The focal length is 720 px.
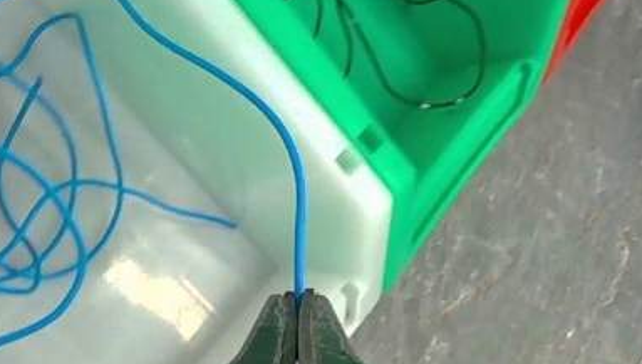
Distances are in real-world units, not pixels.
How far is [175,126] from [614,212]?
0.246 metres

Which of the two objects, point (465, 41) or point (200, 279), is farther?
point (465, 41)

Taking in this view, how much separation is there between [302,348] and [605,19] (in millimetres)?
343

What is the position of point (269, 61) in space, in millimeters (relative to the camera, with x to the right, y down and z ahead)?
(-14, -31, 189)

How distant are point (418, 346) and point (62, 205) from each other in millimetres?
154

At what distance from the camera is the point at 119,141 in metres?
0.242

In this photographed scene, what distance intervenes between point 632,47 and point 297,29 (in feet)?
0.905

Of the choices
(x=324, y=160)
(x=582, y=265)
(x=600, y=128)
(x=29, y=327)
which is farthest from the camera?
(x=600, y=128)

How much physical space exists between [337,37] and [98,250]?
5.07 inches

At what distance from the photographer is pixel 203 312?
0.249 meters

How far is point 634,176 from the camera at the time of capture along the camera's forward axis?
388 millimetres

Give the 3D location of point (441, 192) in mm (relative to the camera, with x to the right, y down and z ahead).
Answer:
(44, 4, 264)

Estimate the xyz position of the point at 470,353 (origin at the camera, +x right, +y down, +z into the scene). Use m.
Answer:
(0.065, 0.075, 0.312)

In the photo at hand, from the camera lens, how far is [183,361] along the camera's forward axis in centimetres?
24.3

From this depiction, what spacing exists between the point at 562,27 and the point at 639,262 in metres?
0.157

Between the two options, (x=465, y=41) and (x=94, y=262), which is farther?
(x=465, y=41)

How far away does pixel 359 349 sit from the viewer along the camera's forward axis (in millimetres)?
284

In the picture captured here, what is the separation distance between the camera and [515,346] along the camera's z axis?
0.326 m

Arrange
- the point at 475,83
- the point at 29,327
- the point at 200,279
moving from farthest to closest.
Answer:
1. the point at 475,83
2. the point at 200,279
3. the point at 29,327

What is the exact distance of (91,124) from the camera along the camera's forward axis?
238 millimetres

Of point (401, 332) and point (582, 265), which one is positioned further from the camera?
point (582, 265)

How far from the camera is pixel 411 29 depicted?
31.1 centimetres

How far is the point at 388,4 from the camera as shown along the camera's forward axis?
1.012ft
